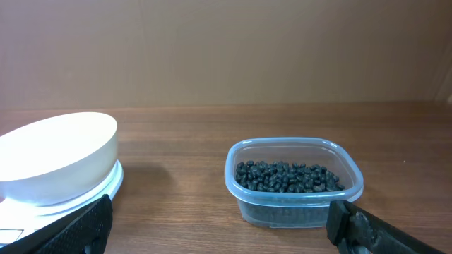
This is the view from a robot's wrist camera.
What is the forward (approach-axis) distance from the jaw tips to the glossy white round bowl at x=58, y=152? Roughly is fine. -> Approx. 25 cm
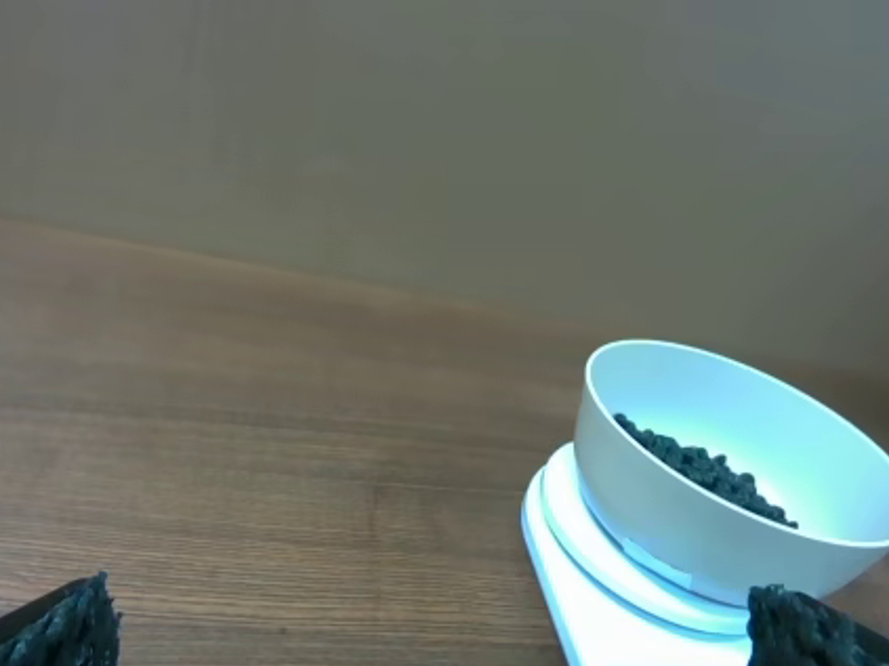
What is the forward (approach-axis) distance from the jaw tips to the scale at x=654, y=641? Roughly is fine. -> Approx. 15 cm
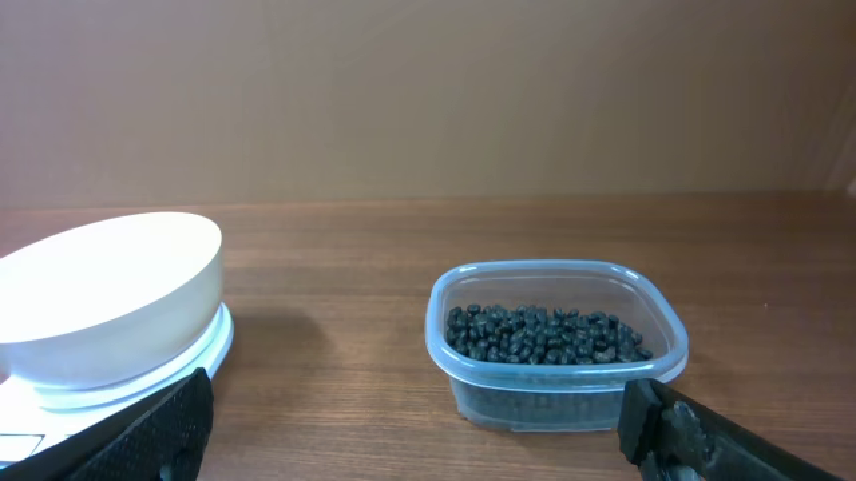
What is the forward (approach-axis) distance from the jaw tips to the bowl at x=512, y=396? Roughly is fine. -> Approx. 13 cm
